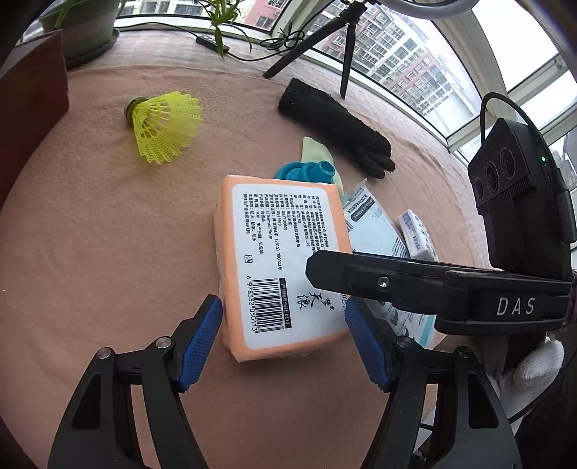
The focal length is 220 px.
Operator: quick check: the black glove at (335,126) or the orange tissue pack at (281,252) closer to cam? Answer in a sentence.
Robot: Between the orange tissue pack at (281,252) and the black glove at (335,126), the nearer to the camera turns out to be the orange tissue pack.
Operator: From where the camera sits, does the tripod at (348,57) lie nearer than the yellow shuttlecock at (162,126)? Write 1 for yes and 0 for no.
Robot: 0
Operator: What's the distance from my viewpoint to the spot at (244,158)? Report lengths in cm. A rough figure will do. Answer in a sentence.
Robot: The camera sees the spot at (244,158) at a depth of 20cm.
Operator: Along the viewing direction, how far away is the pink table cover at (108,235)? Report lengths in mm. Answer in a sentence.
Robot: The pink table cover at (108,235) is at a depth of 120mm.
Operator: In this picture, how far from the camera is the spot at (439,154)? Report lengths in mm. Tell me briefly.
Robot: The spot at (439,154) is at a depth of 606mm.
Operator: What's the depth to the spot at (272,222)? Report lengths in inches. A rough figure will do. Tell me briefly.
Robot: The spot at (272,222) appears at a camera distance of 5in.
